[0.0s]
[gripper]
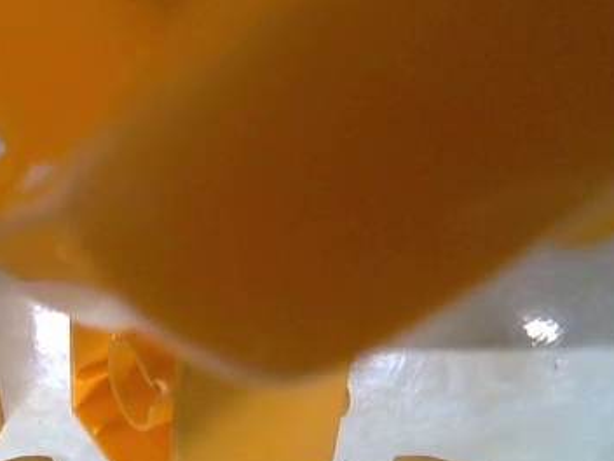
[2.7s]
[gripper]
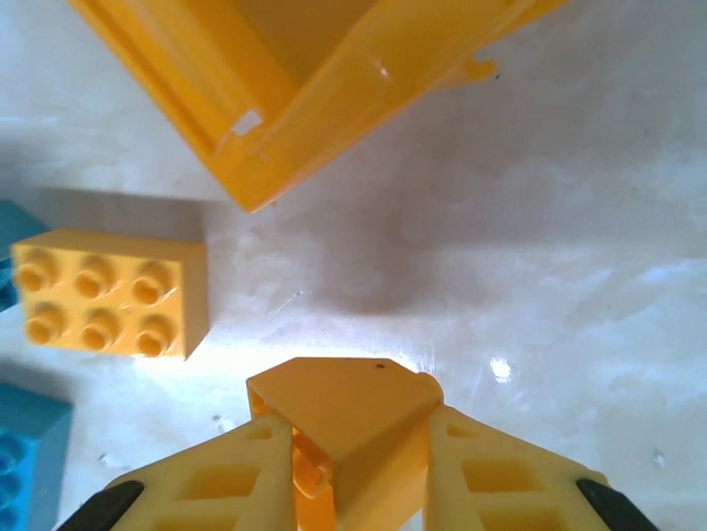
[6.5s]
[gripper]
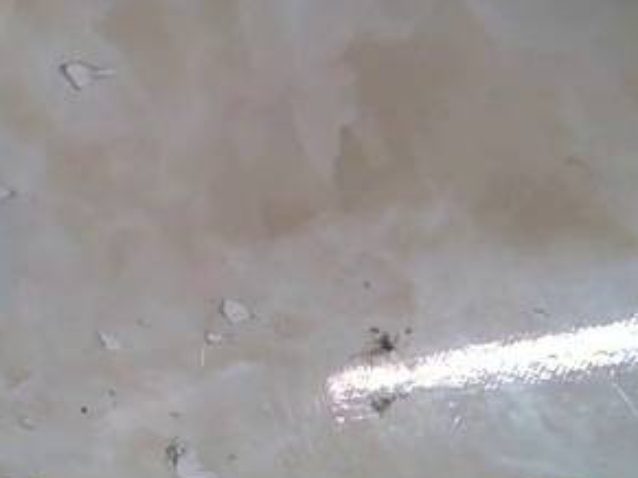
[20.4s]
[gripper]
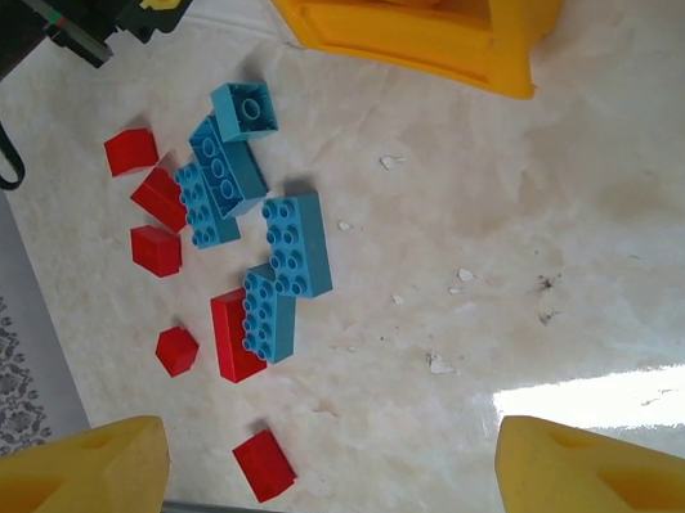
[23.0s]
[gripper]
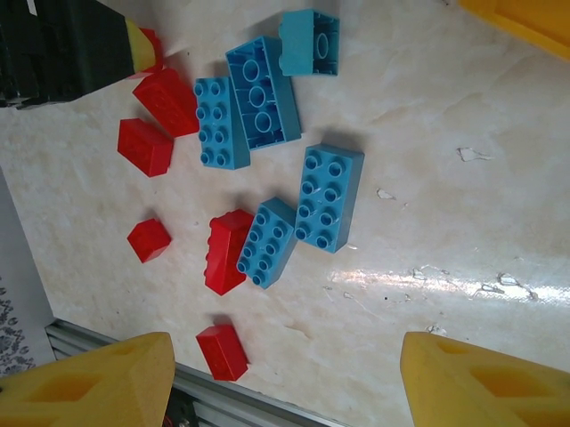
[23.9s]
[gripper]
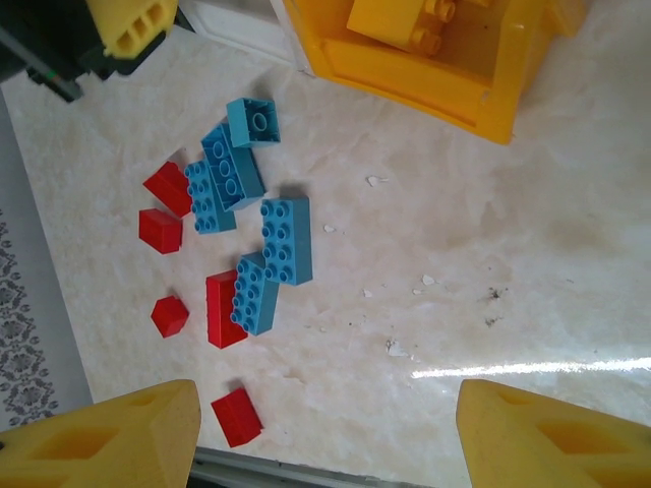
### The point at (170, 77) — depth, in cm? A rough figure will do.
Around 38 centimeters

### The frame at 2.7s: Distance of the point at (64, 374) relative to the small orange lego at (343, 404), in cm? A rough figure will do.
Around 12 centimeters

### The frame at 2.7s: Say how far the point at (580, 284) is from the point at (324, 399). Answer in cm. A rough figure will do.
Around 9 centimeters

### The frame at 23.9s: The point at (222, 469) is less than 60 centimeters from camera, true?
Yes

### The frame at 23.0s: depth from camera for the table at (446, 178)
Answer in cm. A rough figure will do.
Around 19 centimeters

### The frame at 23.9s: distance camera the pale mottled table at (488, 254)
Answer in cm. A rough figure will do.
Around 22 centimeters

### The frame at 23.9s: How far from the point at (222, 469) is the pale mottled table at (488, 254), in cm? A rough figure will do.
Around 40 centimeters

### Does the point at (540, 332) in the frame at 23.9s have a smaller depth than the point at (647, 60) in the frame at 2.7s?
No

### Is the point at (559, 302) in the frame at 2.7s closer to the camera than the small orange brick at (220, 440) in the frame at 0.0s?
No

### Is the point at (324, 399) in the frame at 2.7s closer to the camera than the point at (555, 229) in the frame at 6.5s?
Yes

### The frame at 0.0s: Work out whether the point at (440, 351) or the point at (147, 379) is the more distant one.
The point at (440, 351)

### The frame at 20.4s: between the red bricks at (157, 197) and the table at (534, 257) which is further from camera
The red bricks

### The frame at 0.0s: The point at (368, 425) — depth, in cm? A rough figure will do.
Around 12 centimeters

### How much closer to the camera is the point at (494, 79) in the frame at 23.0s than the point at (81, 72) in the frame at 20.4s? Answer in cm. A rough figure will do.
32 centimeters

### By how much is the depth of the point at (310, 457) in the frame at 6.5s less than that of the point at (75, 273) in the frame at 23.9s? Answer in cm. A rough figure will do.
40 centimeters

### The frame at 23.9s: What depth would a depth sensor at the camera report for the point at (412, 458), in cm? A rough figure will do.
Around 28 centimeters

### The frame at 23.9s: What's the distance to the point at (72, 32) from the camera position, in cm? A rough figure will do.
Around 22 centimeters

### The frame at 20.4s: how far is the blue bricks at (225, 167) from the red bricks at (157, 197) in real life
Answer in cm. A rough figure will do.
Around 9 centimeters

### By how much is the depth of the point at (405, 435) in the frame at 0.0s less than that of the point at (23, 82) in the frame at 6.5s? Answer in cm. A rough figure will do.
11 centimeters

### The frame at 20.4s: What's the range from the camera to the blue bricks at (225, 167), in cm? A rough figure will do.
Around 34 centimeters

